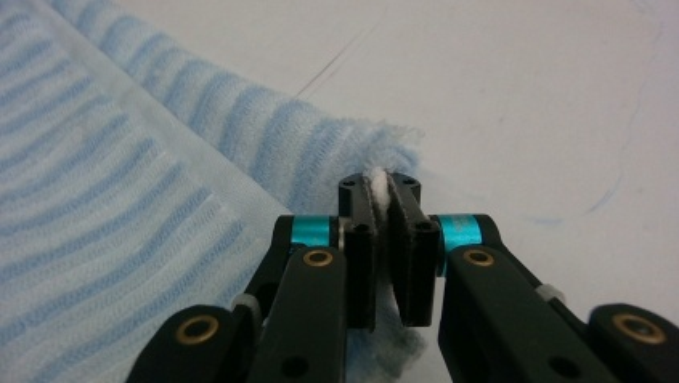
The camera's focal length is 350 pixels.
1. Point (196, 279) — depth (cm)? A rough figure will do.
10 cm.
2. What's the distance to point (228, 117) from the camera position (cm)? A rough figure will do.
15 cm.
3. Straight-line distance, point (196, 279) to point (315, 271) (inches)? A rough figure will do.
2 in.
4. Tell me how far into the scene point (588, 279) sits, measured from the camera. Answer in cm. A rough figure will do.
12 cm.
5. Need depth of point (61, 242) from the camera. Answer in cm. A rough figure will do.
11 cm.
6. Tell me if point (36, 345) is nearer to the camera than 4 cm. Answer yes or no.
No.
